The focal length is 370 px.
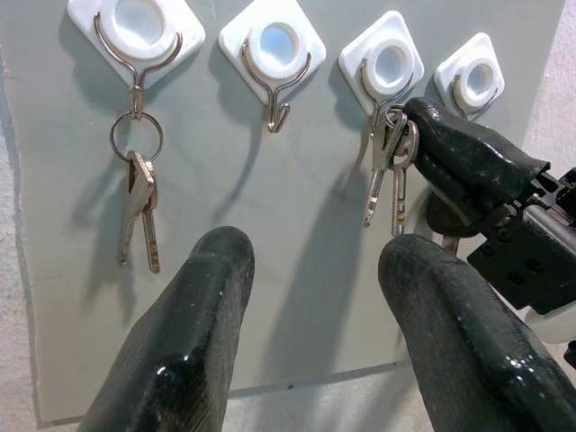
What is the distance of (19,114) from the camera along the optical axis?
5.85 inches

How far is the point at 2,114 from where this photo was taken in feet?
0.483

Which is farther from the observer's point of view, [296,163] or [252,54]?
[296,163]

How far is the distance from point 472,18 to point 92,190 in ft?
0.729

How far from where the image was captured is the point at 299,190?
0.669ft

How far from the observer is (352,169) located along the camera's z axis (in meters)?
0.211

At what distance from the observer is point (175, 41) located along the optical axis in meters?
0.155

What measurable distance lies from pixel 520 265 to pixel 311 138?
11.4cm

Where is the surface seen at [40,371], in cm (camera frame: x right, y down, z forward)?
(-12.8, 7.8, 18.4)

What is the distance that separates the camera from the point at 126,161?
162 mm

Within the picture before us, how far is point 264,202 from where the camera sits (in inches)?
7.81

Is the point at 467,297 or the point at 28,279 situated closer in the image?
the point at 467,297

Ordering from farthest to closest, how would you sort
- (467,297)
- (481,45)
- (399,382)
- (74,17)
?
1. (399,382)
2. (481,45)
3. (74,17)
4. (467,297)

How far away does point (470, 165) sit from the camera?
0.518 ft

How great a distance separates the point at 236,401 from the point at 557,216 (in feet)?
0.674

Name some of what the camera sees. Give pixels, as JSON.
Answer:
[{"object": "keys", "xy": [400, 200]}]

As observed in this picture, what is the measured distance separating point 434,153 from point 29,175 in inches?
7.08

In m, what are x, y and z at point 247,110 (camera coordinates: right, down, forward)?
(-0.022, -0.052, 0.181)
